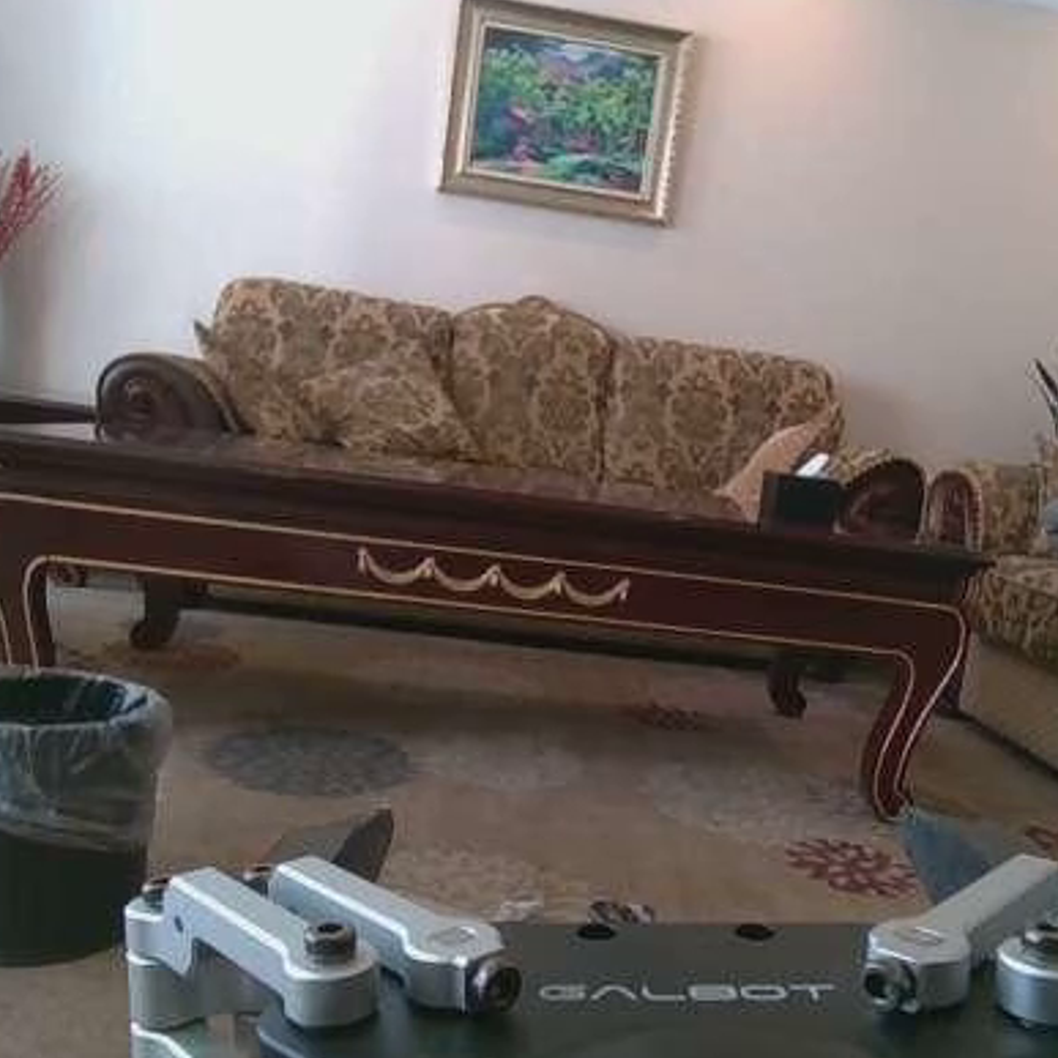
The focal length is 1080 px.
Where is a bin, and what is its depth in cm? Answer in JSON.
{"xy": [31, 807], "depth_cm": 109.7}
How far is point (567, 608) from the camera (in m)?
1.817
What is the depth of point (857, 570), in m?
1.850
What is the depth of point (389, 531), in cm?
176.7
